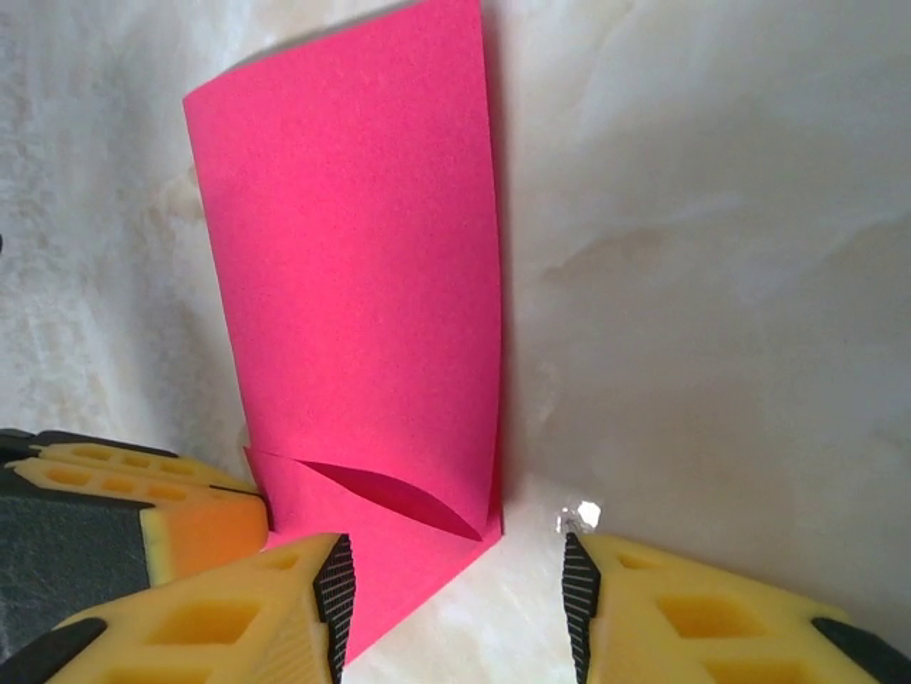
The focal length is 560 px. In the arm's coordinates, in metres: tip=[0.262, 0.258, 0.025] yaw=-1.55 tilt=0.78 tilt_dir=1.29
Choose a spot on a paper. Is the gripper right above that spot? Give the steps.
Paper: pixel (343, 146)
Where the gripper would land: (518, 521)
Error right in the image ~ -0.045 m
Error up in the image ~ 0.070 m
Image right, in the arm's axes = (cos(yaw), sin(yaw)) = (cos(-1.55), sin(-1.55)) = (0.021, -1.000)
Image up, in the arm's axes = (-sin(yaw), cos(yaw)) = (1.000, 0.021)
Move = error right * image right + error up * image up = -0.045 * (0.021, -1.000) + 0.070 * (1.000, 0.021) = (0.069, 0.046) m
Goal = tip + move = (0.262, 0.258) + (0.069, 0.046) = (0.331, 0.304) m
Distance to move = sqrt(0.069**2 + 0.046**2) = 0.083 m
Lined up (within 0.02 m)? 0.083 >= 0.02, so no
